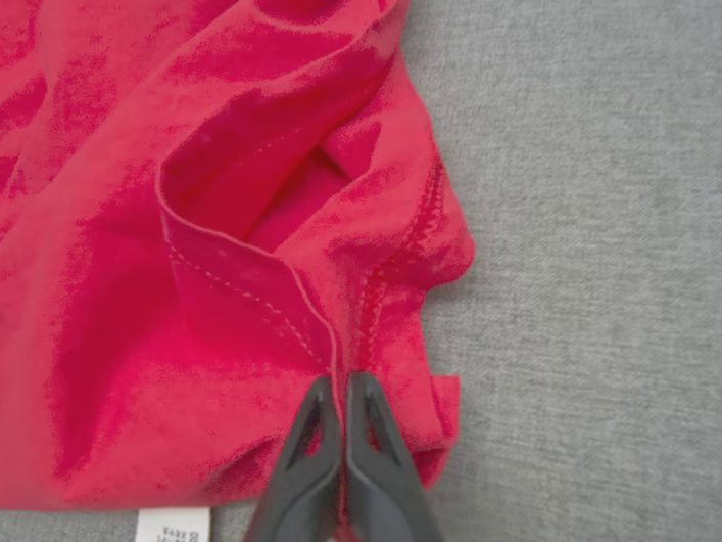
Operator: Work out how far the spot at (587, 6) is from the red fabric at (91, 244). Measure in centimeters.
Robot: 16.3 centimeters
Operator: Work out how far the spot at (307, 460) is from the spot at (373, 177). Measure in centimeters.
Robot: 7.6 centimeters
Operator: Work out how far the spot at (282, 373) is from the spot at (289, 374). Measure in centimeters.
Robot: 0.2 centimeters
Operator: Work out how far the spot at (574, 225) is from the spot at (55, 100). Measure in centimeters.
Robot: 17.5 centimeters
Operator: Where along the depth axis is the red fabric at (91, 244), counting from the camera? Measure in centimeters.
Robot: 12.7 centimeters
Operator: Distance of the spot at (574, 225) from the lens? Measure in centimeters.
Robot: 12.5 centimeters
